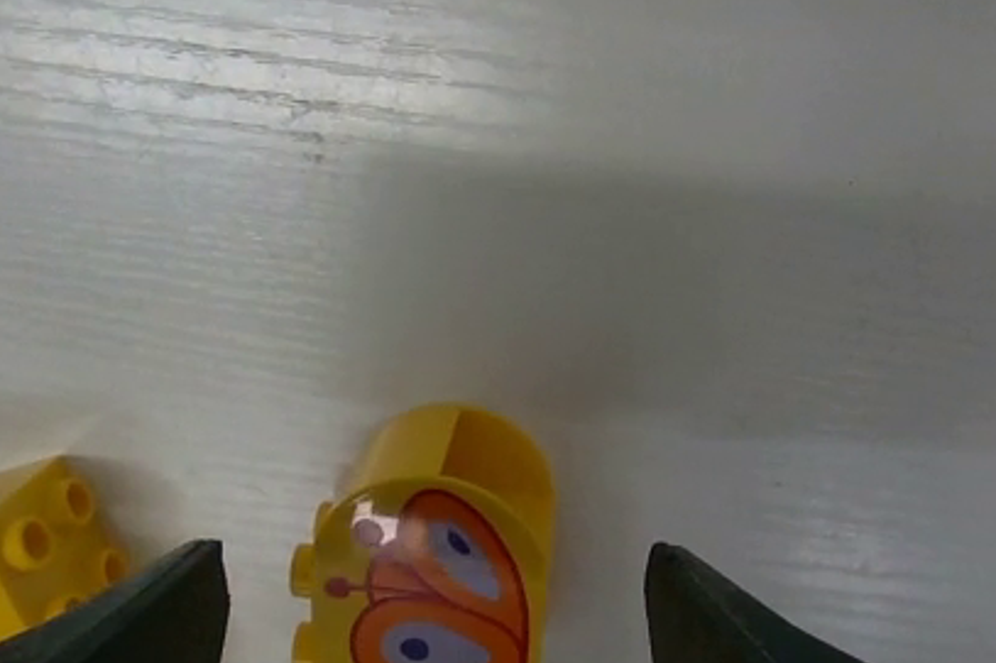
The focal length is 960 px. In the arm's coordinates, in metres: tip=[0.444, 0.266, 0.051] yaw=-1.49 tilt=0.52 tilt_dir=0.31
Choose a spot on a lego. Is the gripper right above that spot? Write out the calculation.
Lego: at (424, 571)
Spot straight below the gripper: (432, 564)
Offset right in the picture ~ -0.001 m
Offset up in the picture ~ -0.002 m
Picture right, in the arm's axes = (cos(yaw), sin(yaw)) = (cos(-1.49), sin(-1.49)) = (0.081, -0.997)
Picture up, in the arm's axes = (-sin(yaw), cos(yaw)) = (0.997, 0.081)
Move = offset right * picture right + offset up * picture up = -0.001 * (0.081, -0.997) + (-0.002) * (0.997, 0.081) = (-0.002, 0.001) m
New position = tip + move = (0.444, 0.266) + (-0.002, 0.001) = (0.442, 0.267) m
Length of the move = sqrt((-0.002)**2 + 0.001**2) = 0.002 m
Lined up (within 0.02 m)? 0.002 < 0.02, so yes
